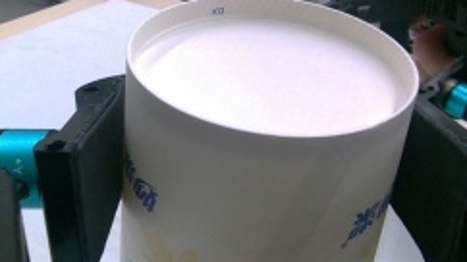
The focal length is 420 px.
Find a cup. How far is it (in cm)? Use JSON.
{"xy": [271, 91], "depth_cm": 8.2}
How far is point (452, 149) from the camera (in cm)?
7.6
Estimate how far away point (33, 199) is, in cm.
8.0
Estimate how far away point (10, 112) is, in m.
0.35
